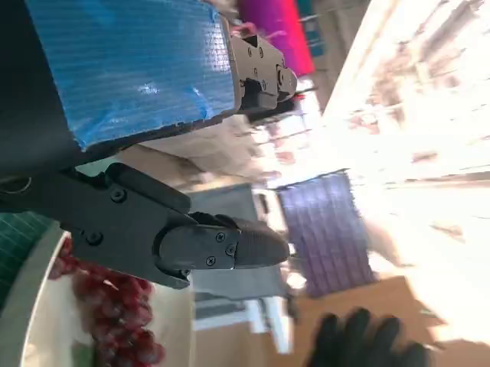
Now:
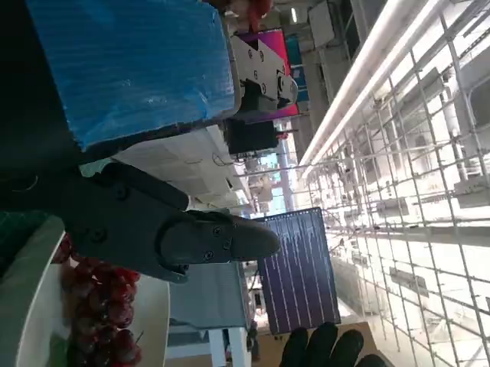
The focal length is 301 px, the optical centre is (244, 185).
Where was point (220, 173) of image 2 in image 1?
[239, 143]
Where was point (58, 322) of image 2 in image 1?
[76, 329]
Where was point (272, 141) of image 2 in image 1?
[288, 106]
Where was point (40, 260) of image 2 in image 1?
[35, 284]
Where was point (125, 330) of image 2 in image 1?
[146, 330]
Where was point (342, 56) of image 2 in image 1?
out of view
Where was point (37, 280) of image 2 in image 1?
[32, 307]
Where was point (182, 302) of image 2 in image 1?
[216, 276]
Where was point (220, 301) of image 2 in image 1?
[252, 273]
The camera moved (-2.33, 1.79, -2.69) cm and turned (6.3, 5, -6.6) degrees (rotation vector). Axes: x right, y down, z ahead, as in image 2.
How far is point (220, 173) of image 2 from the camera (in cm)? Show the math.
Match in image 1: (239, 143)
Lens distortion: small
Corrected for the turn = (239, 143) rotated by (-6.3, -5, 6.6) degrees = (216, 174)
Disparity in x = 216 - 220 = -4 px, too small to triangulate
Depth by eye ≈ 281.2 cm
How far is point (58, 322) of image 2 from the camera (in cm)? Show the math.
Match in image 1: (76, 329)
Lens distortion: small
Corrected for the turn = (76, 329) rotated by (-6.3, -5, 6.6) degrees = (8, 357)
Disparity in x = 8 - 58 = -50 px
Pixels from centre = 8 - 244 = -236 px
Depth = (focal length × move right - pixels from centre × move ahead) / disparity = (301 × (-2.33) - (-236) × (-2.69)) / (-50) = (-701.33 - 634.84) / (-50) = -1336.17 / (-50) = 26.7 cm
